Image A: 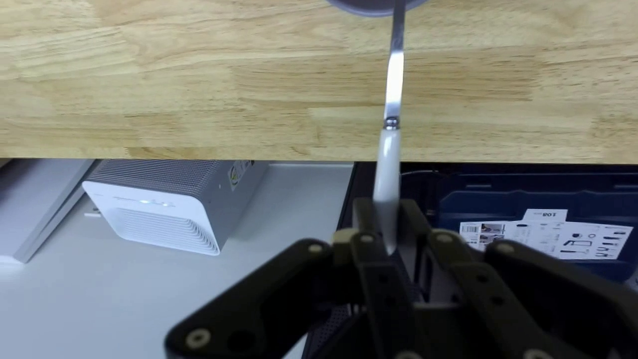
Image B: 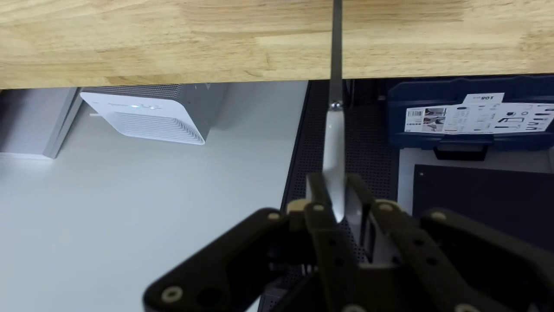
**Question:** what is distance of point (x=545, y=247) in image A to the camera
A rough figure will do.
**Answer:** 741 millimeters

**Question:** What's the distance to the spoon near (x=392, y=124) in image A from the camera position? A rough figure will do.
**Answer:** 158 millimeters

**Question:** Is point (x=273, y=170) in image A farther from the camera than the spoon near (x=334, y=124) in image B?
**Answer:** yes

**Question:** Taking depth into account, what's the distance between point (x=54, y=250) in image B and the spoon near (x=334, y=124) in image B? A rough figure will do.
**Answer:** 1247 millimeters

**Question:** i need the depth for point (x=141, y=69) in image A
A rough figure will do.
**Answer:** 404 millimeters

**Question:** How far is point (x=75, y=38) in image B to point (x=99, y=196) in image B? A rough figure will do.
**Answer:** 845 millimeters

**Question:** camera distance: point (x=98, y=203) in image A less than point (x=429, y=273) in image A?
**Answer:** no

